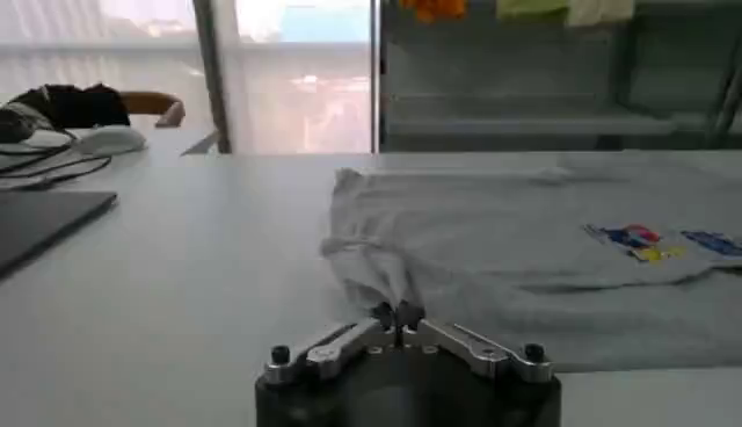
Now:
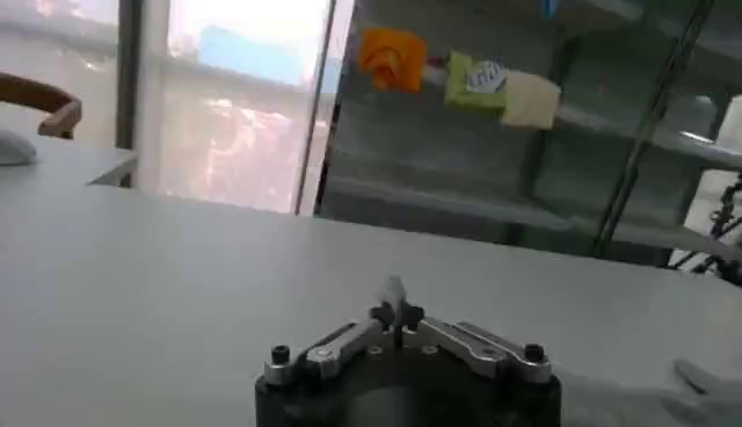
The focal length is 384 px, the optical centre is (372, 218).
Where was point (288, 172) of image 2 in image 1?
[361, 128]
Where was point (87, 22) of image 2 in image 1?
[173, 31]
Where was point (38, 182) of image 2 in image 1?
[148, 159]
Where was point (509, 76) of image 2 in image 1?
out of view
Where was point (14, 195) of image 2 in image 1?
[134, 169]
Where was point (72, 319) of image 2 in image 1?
[168, 234]
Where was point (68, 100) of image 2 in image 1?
[173, 101]
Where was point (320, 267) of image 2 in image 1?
[354, 188]
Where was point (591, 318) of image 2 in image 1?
[631, 202]
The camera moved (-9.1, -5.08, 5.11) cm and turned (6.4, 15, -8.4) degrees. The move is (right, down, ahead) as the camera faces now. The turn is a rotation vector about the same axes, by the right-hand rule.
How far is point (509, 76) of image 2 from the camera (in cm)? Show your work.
Same point in image 1: out of view, so can't triangulate
Depth: about 114.4 cm
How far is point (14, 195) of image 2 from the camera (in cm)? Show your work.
Same point in image 1: (134, 169)
Lens distortion: small
With the camera's turn undone = (134, 169) rotated by (-6.4, -15, 8.4) degrees = (-21, 156)
Parallax in y = 156 - 195 = -39 px
Pixels from centre = 156 - 218 = -62 px
Depth = (focal length * move down - pixels from centre * move ahead) / parallax = (384 * (-5.08) - (-62) * 5.11) / (-39) = (-1950.72 - (-316.82)) / (-39) = -1633.9 / (-39) = 41.9 cm
